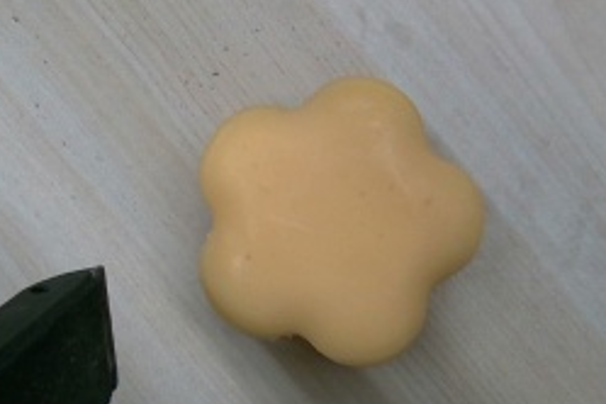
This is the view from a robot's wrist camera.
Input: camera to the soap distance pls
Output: approx. 11.0 centimetres
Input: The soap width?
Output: approx. 5.7 centimetres
